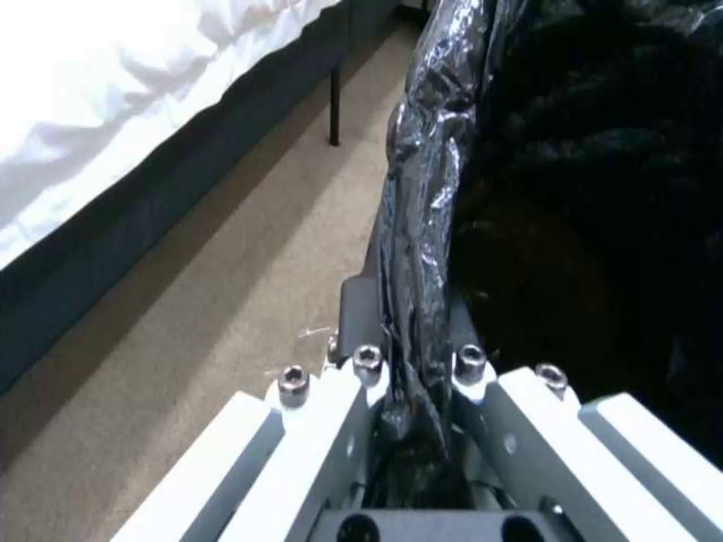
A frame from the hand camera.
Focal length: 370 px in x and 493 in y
<question>Looking at this photo, what's the depth of point [91, 397]?
[A] 553mm
[B] 820mm</question>
<answer>A</answer>
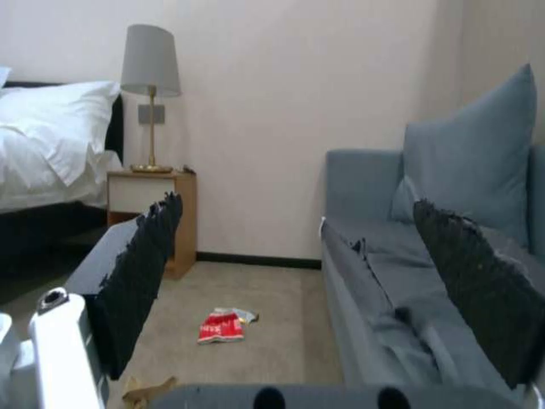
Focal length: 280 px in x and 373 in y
<question>Looking at this photo, what's the depth of point [421, 73]?
[A] 3611mm
[B] 1672mm
[C] 774mm
[D] 358mm</question>
<answer>B</answer>
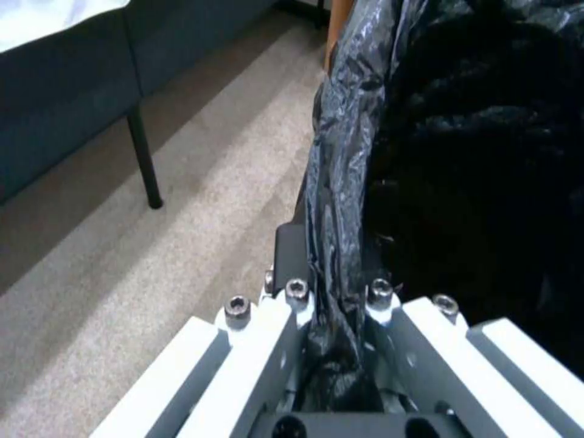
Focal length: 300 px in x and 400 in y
<question>Looking at this photo, what's the depth of point [561, 45]?
[A] 73mm
[B] 156mm</question>
<answer>B</answer>
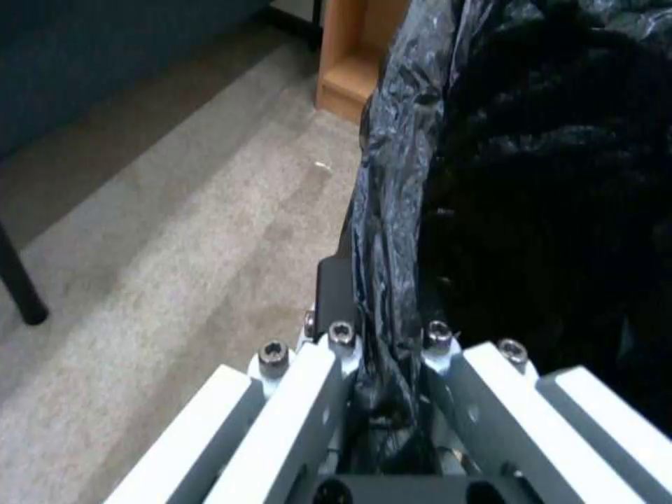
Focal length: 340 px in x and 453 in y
<question>Looking at this photo, what's the depth of point [636, 143]?
[A] 178mm
[B] 371mm</question>
<answer>A</answer>
